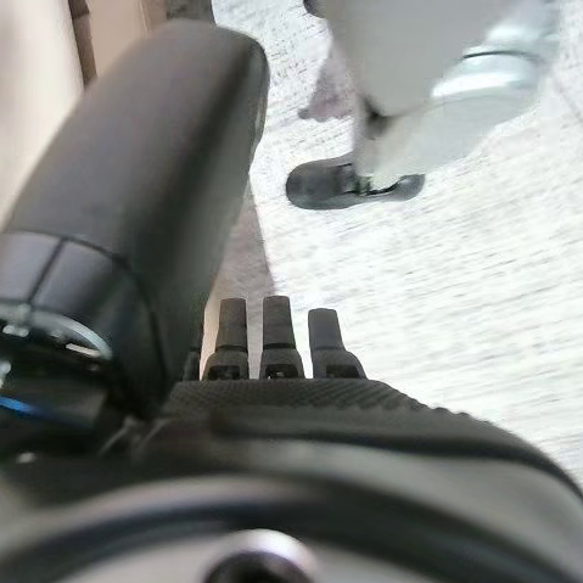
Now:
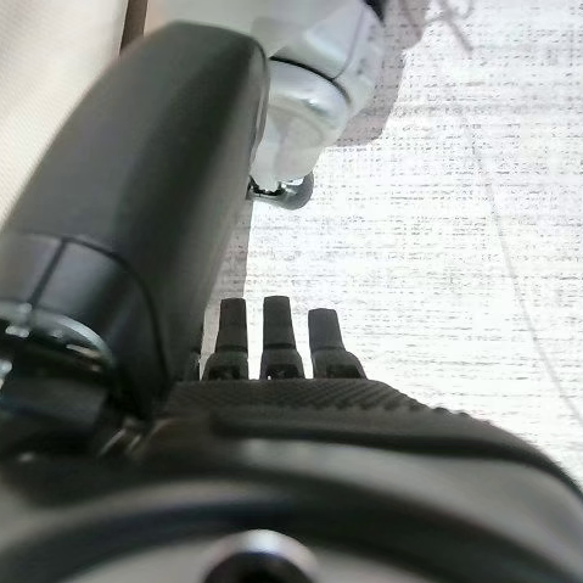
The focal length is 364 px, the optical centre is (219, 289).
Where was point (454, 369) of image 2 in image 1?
[516, 304]
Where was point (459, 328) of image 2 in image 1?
[504, 262]
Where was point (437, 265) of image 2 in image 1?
[455, 210]
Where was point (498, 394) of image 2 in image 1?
[577, 316]
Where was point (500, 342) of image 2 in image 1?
[556, 262]
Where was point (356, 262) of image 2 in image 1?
[372, 236]
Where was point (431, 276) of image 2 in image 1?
[453, 223]
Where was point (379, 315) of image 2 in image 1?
[415, 277]
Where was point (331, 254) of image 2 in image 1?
[346, 237]
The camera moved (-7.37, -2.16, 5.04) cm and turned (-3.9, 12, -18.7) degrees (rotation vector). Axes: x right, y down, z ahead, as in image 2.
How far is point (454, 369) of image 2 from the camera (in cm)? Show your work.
Same point in image 1: (516, 304)
Lens distortion: small
Without the rotation = (516, 304) rotated by (3.9, -12, 18.7) degrees = (392, 350)
Disparity in x = 392 - 454 = -62 px
Pixels from centre = 392 - 219 = 173 px
Depth = (focal length × move right - pixels from centre × move ahead) / disparity = (364 × (-7.37) - 173 × 5.04) / (-62) = (-2682.68 - 871.92) / (-62) = -3554.6 / (-62) = 57.3 cm
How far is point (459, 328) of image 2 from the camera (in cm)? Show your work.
Same point in image 1: (504, 262)
Lens distortion: small
Without the rotation = (504, 262) rotated by (3.9, -12, 18.7) degrees = (396, 312)
Disparity in x = 396 - 459 = -63 px
Pixels from centre = 396 - 219 = 177 px
Depth = (focal length × move right - pixels from centre × move ahead) / disparity = (364 × (-7.37) - 177 × 5.04) / (-63) = (-2682.68 - 892.08) / (-63) = -3574.76 / (-63) = 56.7 cm
